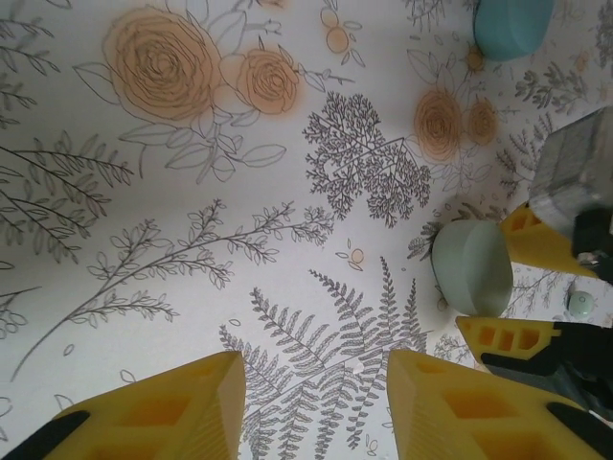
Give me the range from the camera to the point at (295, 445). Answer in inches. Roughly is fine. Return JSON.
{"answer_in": 7}
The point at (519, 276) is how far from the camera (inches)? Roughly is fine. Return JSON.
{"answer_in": 10}
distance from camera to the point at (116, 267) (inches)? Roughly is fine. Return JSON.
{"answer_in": 5}
